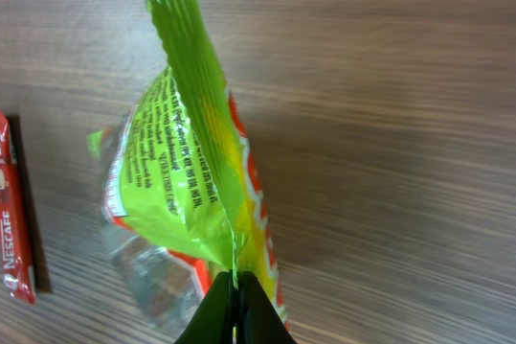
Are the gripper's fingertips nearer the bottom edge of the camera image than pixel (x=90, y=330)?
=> No.
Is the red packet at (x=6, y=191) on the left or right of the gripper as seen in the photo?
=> I'm going with left.
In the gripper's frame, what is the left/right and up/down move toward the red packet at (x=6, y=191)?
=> Shift 18.1 centimeters left and 4.3 centimeters down.
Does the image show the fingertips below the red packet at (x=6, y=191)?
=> Yes.
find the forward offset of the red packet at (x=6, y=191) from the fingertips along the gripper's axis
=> It's 14.0 centimeters.
